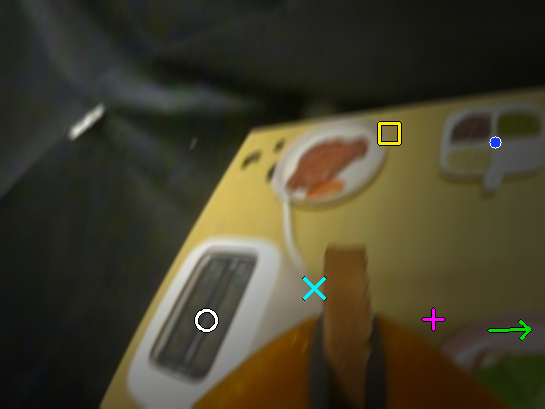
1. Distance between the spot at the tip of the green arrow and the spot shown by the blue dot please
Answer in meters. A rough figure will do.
0.32 m
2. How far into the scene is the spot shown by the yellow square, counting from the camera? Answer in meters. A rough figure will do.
0.67 m
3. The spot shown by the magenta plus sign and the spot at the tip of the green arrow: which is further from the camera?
The spot shown by the magenta plus sign
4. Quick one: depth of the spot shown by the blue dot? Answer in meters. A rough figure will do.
0.50 m
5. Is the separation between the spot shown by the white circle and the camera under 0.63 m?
Yes
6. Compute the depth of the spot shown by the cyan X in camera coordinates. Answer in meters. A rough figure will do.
0.40 m
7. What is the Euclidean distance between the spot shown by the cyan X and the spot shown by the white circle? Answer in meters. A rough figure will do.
0.12 m
